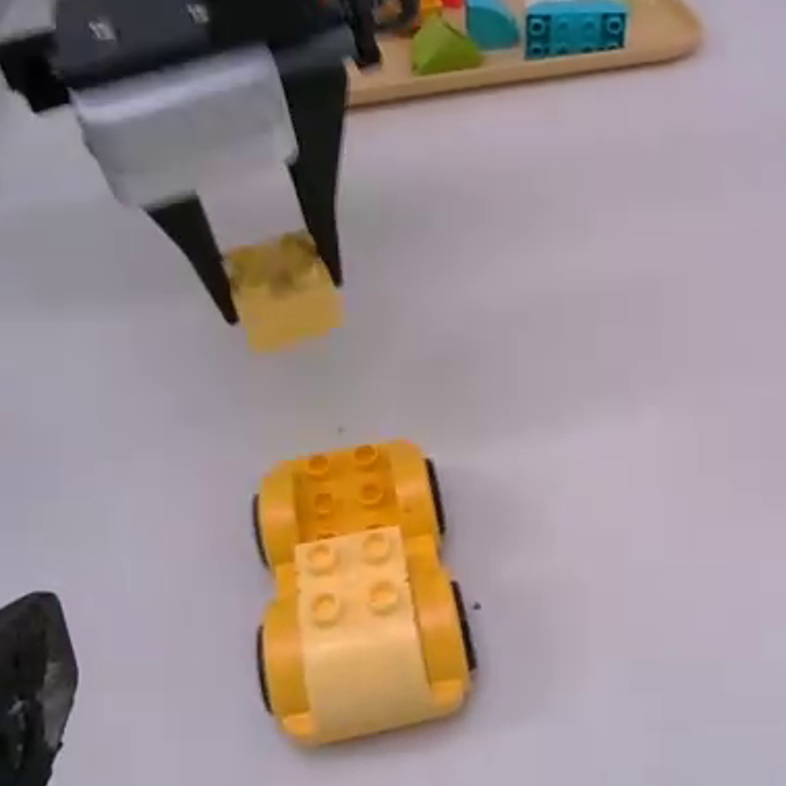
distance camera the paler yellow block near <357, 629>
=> 22.0 centimetres
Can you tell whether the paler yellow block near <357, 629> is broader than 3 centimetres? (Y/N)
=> Y
